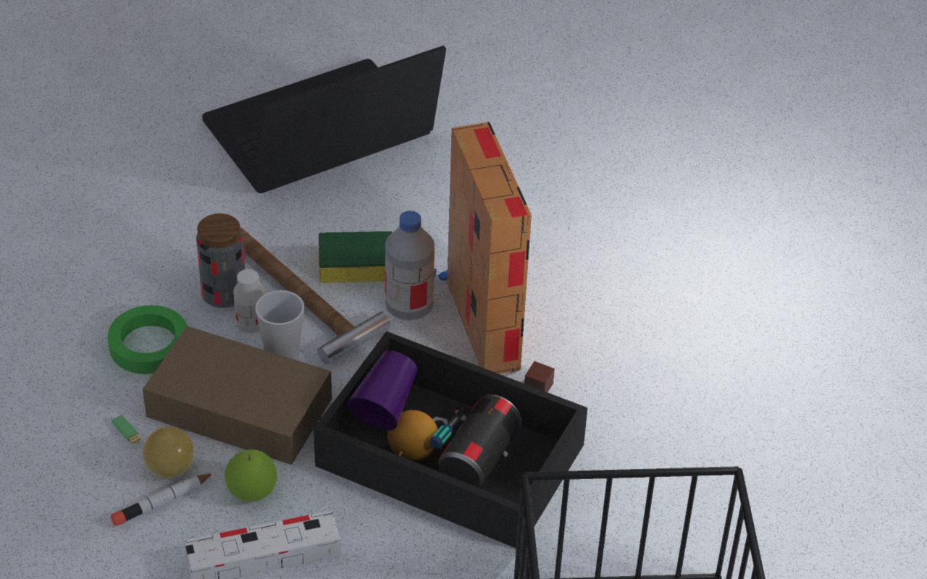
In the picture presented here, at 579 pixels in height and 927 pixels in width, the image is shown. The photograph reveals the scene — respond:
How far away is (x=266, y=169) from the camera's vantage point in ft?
9.56

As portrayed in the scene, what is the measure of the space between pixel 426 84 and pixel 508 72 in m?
0.26

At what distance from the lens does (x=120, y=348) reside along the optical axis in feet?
8.81

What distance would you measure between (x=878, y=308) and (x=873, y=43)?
63.9 centimetres

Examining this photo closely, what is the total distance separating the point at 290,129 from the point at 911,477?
1.02 m

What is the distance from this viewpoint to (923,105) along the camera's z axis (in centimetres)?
315.6

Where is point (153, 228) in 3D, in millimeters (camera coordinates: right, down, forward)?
(-461, -91, 2897)

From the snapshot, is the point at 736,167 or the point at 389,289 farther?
the point at 736,167

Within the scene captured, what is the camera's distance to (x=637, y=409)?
2665 mm

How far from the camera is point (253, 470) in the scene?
2.49 metres

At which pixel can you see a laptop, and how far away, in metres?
(329, 119), 2.900 metres

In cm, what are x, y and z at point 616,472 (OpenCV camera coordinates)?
(18.0, 21.6, 229.6)

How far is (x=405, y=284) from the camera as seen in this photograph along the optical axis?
8.943 feet

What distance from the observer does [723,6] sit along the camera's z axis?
10.934ft

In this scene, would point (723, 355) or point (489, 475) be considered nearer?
point (489, 475)

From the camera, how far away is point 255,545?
7.992 feet

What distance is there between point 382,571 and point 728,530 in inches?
17.15

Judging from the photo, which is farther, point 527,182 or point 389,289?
point 527,182

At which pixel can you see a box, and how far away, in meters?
(238, 394), 2.587 meters
